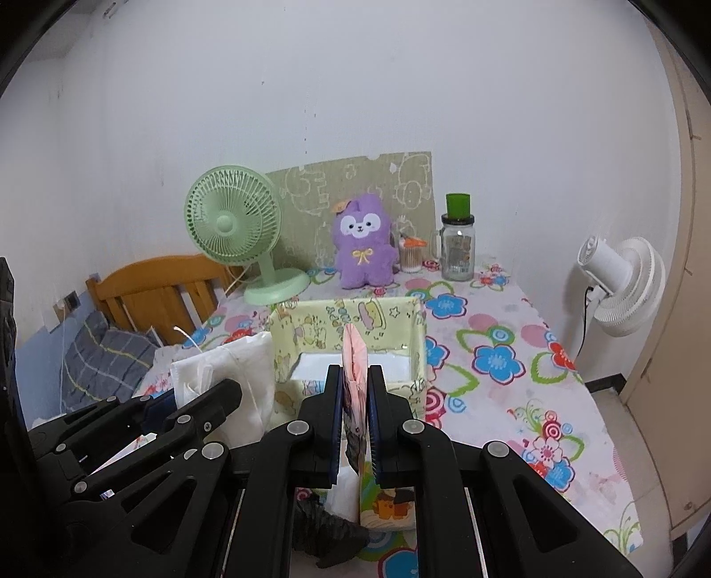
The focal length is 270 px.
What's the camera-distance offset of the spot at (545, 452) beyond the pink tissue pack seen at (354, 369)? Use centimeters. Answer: 9.4
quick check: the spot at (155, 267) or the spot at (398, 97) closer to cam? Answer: spot at (398, 97)
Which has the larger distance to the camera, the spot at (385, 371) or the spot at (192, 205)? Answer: spot at (192, 205)
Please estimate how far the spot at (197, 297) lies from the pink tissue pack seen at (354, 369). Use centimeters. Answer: 87.4
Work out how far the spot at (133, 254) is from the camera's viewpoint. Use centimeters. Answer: 78.1
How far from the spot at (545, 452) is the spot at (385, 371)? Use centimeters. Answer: 23.1
